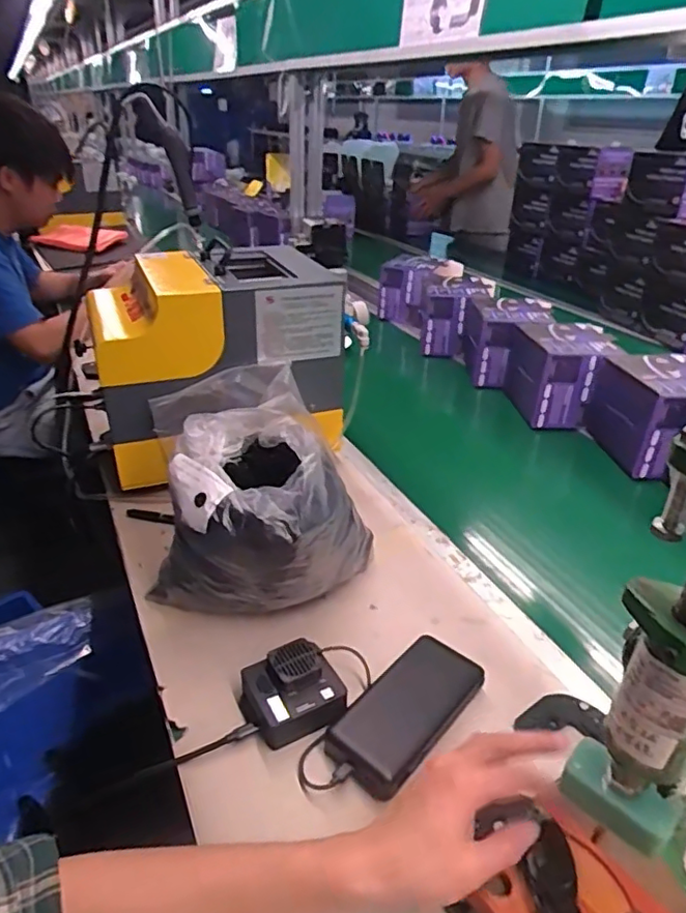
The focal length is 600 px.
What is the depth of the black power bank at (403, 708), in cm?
54.7
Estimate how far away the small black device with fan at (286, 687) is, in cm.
54.9
